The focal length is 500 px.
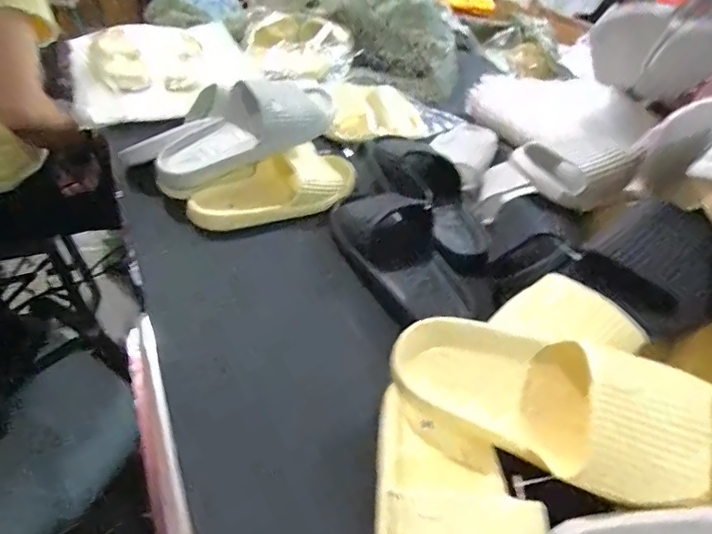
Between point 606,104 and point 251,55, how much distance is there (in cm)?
75.4

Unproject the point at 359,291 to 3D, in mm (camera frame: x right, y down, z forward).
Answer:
(3, 33, 657)

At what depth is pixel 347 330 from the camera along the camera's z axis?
66.9 cm

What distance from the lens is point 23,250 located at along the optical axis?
104.5 cm

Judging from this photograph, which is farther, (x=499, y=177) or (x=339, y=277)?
(x=499, y=177)

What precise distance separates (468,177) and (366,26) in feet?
1.90

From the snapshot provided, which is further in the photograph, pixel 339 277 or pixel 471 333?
pixel 339 277

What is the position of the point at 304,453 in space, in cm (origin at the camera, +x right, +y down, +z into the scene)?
(-7.2, 25.7, 68.0)

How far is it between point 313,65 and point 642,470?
3.135 feet

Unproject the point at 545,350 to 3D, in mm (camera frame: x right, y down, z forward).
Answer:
(150, 66, 411)

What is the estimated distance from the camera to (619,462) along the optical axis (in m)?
0.34

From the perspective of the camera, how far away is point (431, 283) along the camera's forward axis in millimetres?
563

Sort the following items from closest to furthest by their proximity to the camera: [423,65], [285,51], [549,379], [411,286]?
[549,379] < [411,286] < [285,51] < [423,65]

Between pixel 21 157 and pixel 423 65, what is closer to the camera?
pixel 21 157

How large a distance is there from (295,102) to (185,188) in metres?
0.19

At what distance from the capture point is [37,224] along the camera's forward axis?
99.7 cm

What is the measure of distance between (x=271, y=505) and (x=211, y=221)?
0.39 m

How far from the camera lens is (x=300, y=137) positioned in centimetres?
66.6

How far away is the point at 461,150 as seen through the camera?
780 millimetres

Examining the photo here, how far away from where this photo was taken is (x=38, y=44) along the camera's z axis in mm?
746

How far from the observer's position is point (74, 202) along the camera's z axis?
0.97m

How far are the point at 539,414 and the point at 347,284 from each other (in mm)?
311

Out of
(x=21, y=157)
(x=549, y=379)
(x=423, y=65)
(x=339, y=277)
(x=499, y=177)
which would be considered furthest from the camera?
(x=423, y=65)
